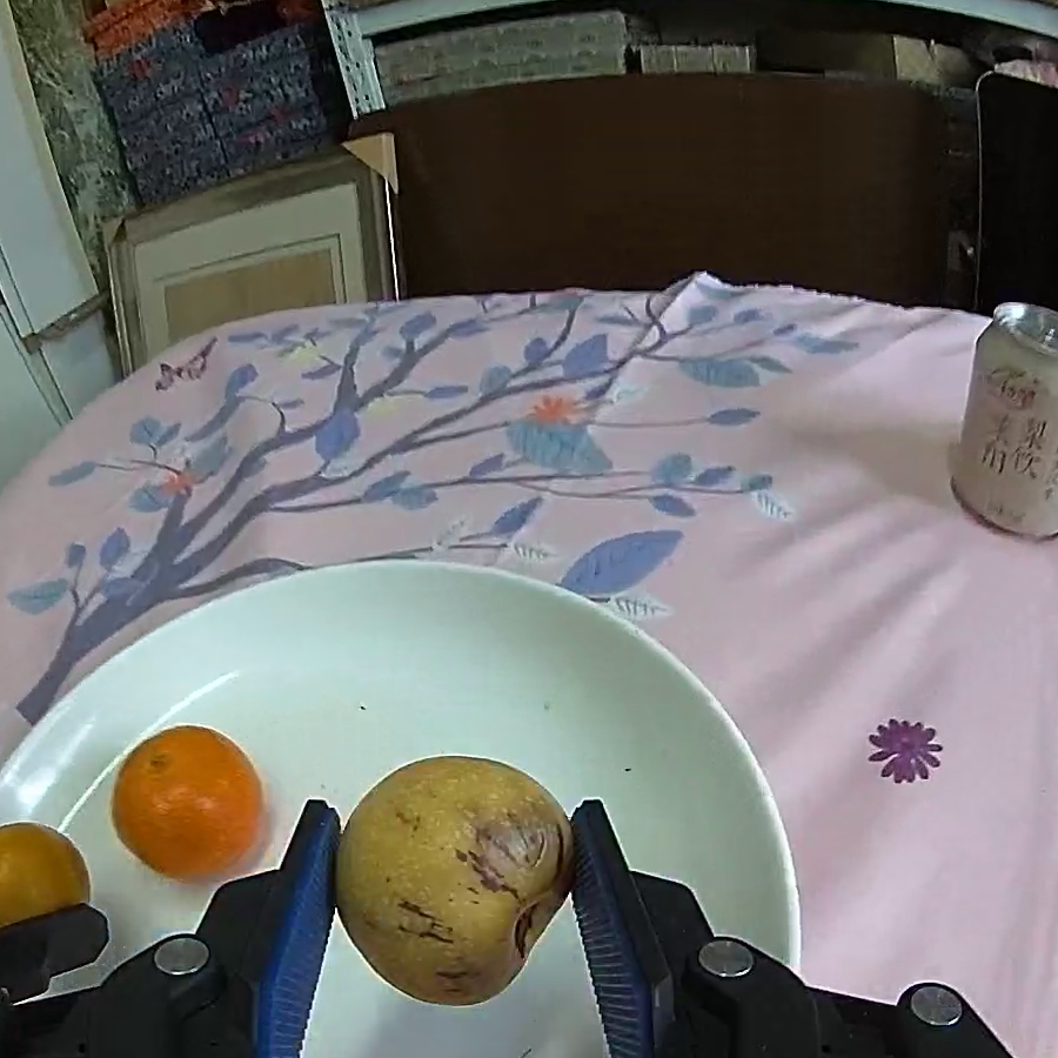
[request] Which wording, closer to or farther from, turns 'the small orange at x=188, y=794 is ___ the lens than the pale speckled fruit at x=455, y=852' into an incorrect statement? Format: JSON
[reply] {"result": "closer to"}
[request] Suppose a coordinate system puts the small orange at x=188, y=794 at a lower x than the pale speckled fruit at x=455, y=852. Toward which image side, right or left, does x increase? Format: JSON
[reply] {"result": "right"}
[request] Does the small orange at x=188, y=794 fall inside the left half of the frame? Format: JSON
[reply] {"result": "yes"}
